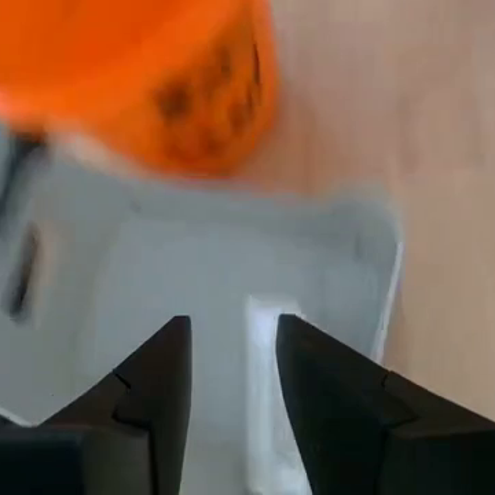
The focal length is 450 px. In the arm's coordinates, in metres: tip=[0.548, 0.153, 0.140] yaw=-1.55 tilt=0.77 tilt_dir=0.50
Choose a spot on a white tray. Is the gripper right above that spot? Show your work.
White tray: pixel (200, 277)
Spot straight below the gripper: (319, 365)
Gap right in the picture ~ -0.065 m
Gap up in the picture ~ 0.053 m
Picture right, in the arm's axes = (cos(yaw), sin(yaw)) = (cos(-1.55), sin(-1.55)) = (0.021, -1.000)
Picture up, in the arm's axes = (-sin(yaw), cos(yaw)) = (1.000, 0.021)
Move = gap right * picture right + gap up * picture up = -0.065 * (0.021, -1.000) + 0.053 * (1.000, 0.021) = (0.052, 0.066) m
Goal = tip + move = (0.548, 0.153) + (0.052, 0.066) = (0.600, 0.219) m
Length of the move = sqrt(0.052**2 + 0.066**2) = 0.084 m
Lined up (within 0.02 m)? 0.084 >= 0.02, so no
